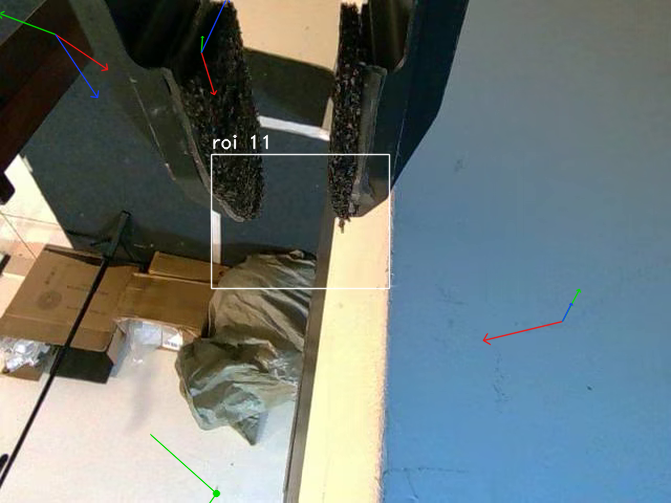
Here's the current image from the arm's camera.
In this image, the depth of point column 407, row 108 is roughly 2.8 inches.
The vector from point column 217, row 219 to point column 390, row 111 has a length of 57.1 inches.
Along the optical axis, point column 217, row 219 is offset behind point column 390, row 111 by 54.7 inches.
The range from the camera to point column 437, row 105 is 2.9 inches.
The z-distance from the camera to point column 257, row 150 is 4.3 inches.
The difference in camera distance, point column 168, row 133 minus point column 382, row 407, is -2.9 inches.
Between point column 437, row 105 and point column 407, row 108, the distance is 0.3 inches.
